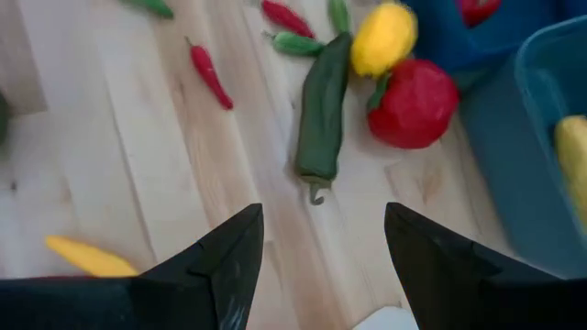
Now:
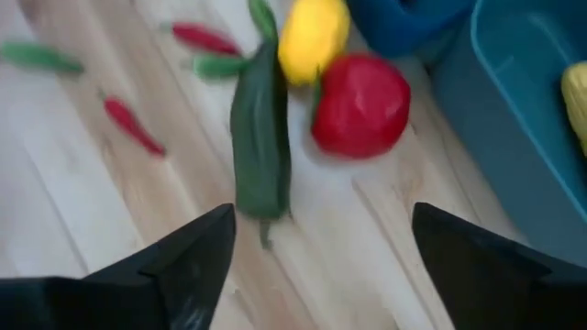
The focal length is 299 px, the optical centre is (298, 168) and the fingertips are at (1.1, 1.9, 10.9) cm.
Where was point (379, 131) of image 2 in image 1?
[426, 128]
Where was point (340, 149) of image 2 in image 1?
[388, 137]
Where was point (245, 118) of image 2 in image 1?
[315, 93]
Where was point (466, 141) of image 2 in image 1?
[480, 156]
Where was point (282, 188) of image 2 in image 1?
[336, 158]
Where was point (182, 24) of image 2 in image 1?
[271, 1]
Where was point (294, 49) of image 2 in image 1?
[371, 44]
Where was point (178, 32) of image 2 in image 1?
[265, 7]
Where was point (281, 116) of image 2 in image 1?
[341, 100]
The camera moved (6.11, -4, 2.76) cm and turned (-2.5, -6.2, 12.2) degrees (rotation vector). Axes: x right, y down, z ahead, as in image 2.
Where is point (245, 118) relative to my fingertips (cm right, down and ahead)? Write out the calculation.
In image 1: (315, 93)
Lens distortion: small
Corrected for the turn = (315, 93) rotated by (2.5, 6.2, -12.2) degrees = (330, 73)
Parallax in x = 330 − 245 = 85 px
Pixels from centre = 330 − 298 = 32 px
Depth = (focal length × move right − pixels from centre × move ahead) / parallax = (299 × 6.11 − 32 × 2.76) / 85 = (1826.89 − 88.32) / 85 = 1738.57 / 85 = 20.5 cm
Right of the camera = (x − centre x) × depth / focal length = (245 − 298) × 20.5 / 299 = -3.6 cm
Down from the camera = (y − centre y) × depth / focal length = (118 − 168) × 20.5 / 299 = -3.4 cm
From the fingertips = (right, down, depth) − fingertips = (-3.6, -3.4, 20.5) − (1.1, 1.9, 10.9) = (-4.7, -5.3, 9.6) cm
Between the fingers? no
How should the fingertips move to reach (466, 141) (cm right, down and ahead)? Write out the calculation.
In image 1: (480, 156)
Lens distortion: small
Corrected for the turn = (480, 156) rotated by (2.5, 6.2, -12.2) degrees = (520, 97)
Parallax in x = 520 − 466 = 54 px
Pixels from centre = 520 − 298 = 222 px
Depth = (focal length × move right − pixels from centre × move ahead) / parallax = (299 × 6.11 − 222 × 2.76) / 54 = (1826.89 − 612.72) / 54 = 1214.17 / 54 = 22.5 cm
Right of the camera = (x − centre x) × depth / focal length = (466 − 298) × 22.5 / 299 = 12.6 cm
Down from the camera = (y − centre y) × depth / focal length = (141 − 168) × 22.5 / 299 = -2.0 cm
From the fingertips = (right, down, depth) − fingertips = (12.6, -2.0, 22.5) − (1.1, 1.9, 10.9) = (11.5, -3.9, 11.6) cm
Between the fingers? no
